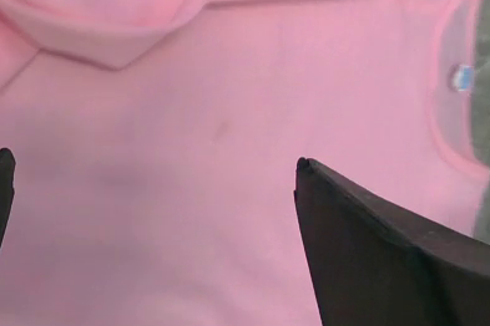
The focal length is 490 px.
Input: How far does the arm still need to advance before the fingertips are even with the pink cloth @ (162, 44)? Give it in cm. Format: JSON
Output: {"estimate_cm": 14.0}
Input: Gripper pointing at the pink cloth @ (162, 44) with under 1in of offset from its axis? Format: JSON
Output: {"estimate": false}
